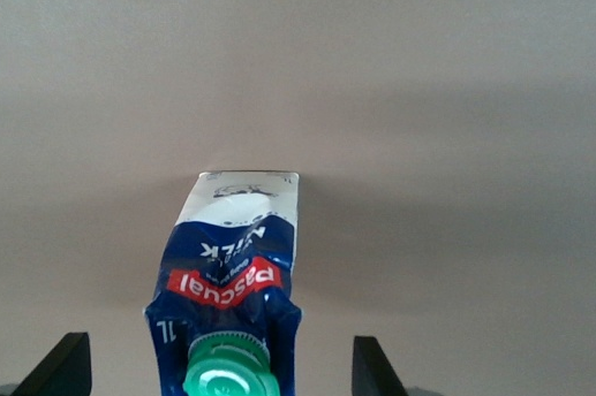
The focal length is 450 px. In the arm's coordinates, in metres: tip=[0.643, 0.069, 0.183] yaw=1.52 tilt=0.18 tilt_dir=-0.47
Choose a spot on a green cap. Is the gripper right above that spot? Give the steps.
Green cap: at (231, 383)
Spot straight below the gripper: (226, 346)
Gap right in the image ~ 0.003 m
Gap up in the image ~ -0.005 m
Image right, in the arm's axes = (cos(yaw), sin(yaw)) = (cos(1.52), sin(1.52)) = (0.051, 0.999)
Image up, in the arm's axes = (-sin(yaw), cos(yaw)) = (-0.999, 0.051)
Move = gap right * image right + gap up * image up = 0.003 * (0.051, 0.999) + (-0.005) * (-0.999, 0.051) = (0.005, 0.003) m
New position = tip + move = (0.643, 0.069) + (0.005, 0.003) = (0.648, 0.072) m
Distance to move = sqrt(0.005**2 + 0.003**2) = 0.006 m
Lined up (within 0.02 m)? 0.006 < 0.02, so yes
